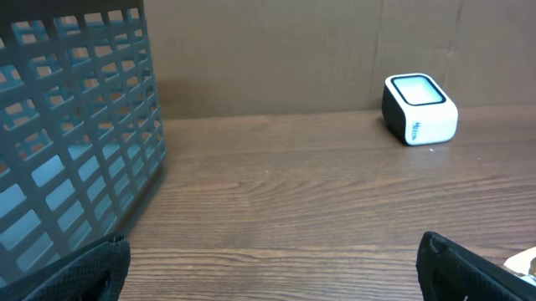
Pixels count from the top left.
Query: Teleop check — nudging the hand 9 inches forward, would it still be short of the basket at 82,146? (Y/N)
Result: N
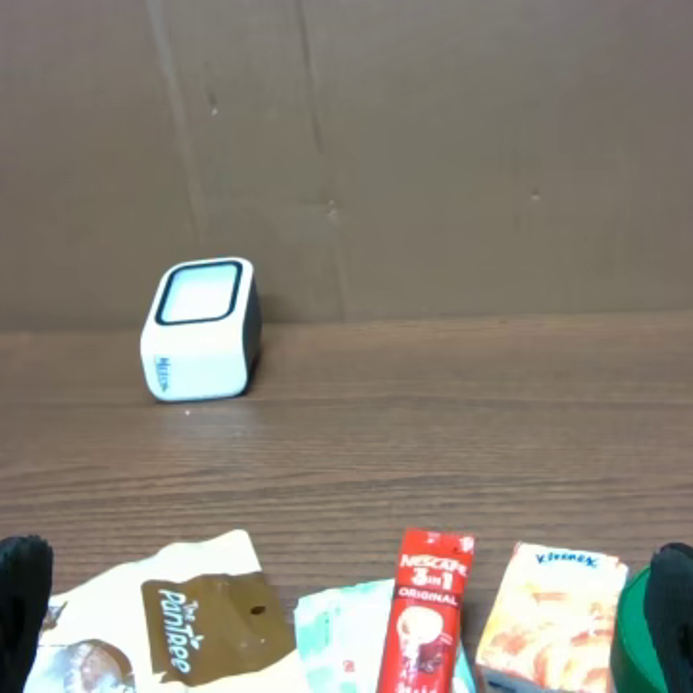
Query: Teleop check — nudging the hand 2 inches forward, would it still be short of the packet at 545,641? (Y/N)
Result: Y
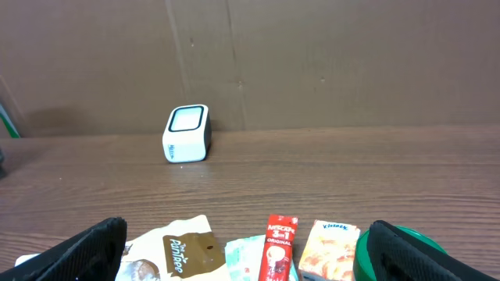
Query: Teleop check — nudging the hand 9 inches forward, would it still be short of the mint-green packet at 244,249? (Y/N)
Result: N
